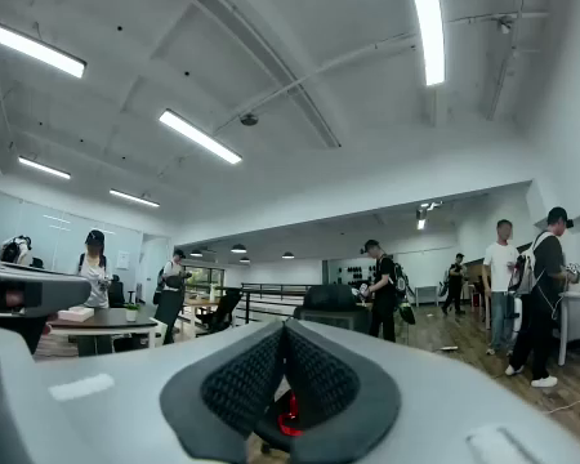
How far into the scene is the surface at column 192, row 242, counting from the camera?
510.8 centimeters.
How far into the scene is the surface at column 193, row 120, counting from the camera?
276.1 centimeters.
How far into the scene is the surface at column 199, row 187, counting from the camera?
508.6 centimeters.
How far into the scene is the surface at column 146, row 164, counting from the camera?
384.2 centimeters.
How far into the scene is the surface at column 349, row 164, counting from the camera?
298.7 centimeters.
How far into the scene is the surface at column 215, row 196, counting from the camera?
481.5 centimeters.
